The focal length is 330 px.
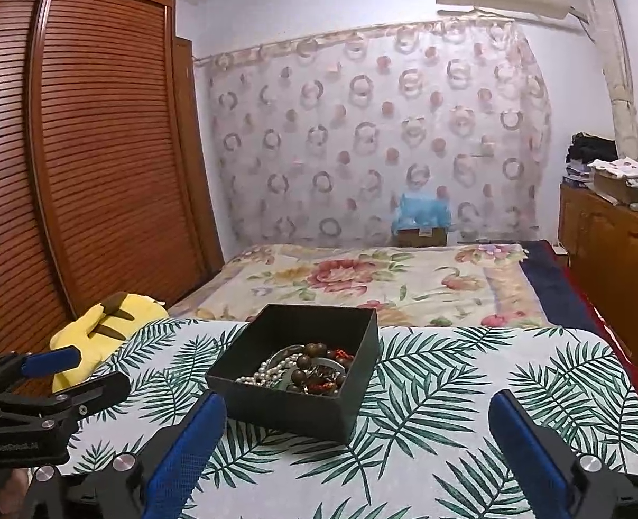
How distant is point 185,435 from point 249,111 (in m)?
2.385

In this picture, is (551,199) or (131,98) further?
(551,199)

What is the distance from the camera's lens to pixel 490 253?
1273 millimetres

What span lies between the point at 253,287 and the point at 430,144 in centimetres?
145.2

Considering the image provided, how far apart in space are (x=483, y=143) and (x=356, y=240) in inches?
43.31

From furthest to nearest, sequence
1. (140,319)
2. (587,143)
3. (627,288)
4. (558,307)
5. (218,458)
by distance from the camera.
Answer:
(587,143)
(627,288)
(558,307)
(140,319)
(218,458)

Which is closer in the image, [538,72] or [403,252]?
[403,252]

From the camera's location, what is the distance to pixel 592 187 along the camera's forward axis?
4.419 feet

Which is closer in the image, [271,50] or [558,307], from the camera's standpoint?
[558,307]

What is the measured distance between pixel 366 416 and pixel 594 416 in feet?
0.705

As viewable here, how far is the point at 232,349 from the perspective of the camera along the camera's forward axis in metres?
0.303

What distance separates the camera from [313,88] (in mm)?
1983

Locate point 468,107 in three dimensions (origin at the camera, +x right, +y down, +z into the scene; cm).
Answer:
(90.6, -100.6, 175.8)

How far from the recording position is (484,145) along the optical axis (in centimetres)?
180.5

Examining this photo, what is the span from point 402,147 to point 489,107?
2.110 ft

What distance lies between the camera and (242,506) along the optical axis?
18.8 cm

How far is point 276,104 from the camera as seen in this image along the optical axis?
2074 mm

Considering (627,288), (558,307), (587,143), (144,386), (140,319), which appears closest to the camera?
(144,386)

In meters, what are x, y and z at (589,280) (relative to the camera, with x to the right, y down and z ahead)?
(1.521, 0.061, 1.380)

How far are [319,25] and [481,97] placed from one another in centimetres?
116.8

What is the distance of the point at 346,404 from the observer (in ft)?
0.754

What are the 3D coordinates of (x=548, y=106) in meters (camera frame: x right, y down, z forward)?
(1.423, -1.067, 1.557)

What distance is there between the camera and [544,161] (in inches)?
67.32
